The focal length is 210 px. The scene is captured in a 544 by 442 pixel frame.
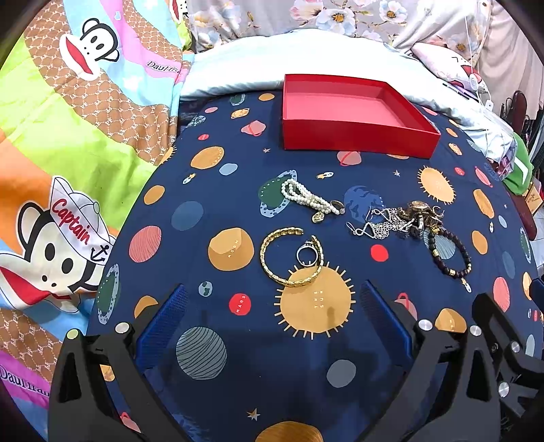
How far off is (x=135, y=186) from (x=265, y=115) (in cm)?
27.1

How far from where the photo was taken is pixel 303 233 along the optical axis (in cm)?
20.4

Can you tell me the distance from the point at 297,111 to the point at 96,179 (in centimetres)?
37.3

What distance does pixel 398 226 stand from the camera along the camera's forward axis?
7.86 inches

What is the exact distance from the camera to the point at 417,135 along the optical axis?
0.748ft

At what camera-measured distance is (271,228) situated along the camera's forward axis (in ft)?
0.694

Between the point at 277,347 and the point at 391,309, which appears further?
the point at 277,347

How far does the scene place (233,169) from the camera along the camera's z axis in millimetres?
268

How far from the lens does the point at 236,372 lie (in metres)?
0.134

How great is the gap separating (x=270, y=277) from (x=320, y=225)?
0.240ft

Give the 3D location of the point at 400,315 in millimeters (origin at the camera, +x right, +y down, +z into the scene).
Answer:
(56, 42, 73)

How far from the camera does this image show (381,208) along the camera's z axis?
21.5cm

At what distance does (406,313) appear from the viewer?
7.3 centimetres

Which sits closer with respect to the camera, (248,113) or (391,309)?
(391,309)

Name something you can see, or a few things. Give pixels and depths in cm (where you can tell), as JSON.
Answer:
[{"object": "pearl bracelet", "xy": [309, 199]}, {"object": "small silver ring", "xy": [308, 255]}, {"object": "blue space cloth", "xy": [238, 374], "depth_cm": 13.3}, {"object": "gold bangle", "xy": [289, 260]}, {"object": "red box", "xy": [357, 136], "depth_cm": 24.9}]

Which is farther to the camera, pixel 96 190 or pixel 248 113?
pixel 248 113

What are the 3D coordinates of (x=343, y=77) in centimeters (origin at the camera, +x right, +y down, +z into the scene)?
(16.0, -32.0, 36.7)

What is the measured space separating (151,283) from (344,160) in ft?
0.911
